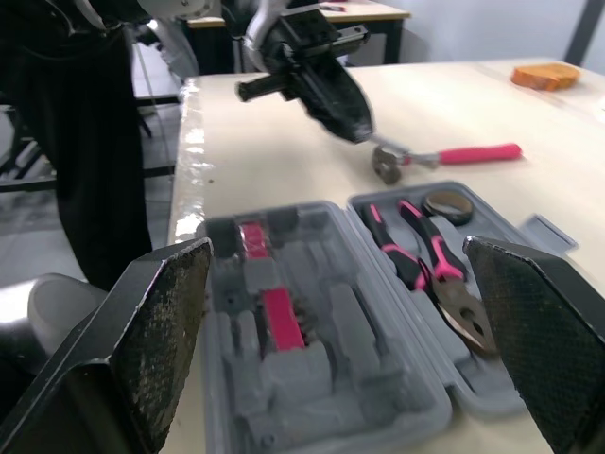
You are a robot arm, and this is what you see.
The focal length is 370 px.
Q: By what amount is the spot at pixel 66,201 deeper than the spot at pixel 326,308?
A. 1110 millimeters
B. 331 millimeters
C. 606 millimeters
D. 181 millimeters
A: C.
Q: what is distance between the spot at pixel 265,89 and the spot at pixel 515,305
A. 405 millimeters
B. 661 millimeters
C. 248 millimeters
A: C.
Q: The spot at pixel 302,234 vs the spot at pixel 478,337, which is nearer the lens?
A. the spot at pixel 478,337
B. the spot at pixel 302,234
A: A.
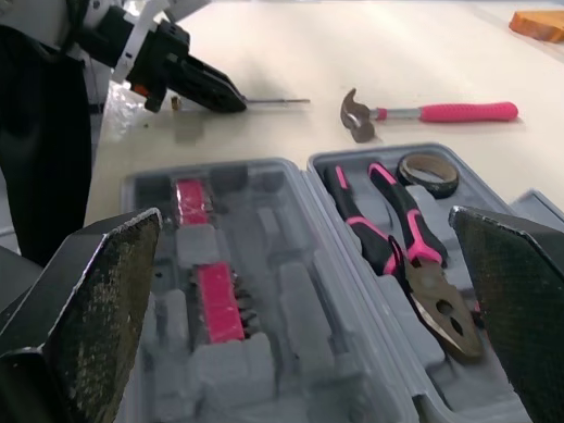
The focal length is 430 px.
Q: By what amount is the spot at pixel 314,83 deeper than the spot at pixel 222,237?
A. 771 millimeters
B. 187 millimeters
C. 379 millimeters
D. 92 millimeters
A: B.
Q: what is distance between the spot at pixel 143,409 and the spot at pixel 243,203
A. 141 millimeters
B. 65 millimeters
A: A.
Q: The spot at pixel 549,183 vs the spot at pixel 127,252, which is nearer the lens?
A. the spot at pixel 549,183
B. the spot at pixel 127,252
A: B.
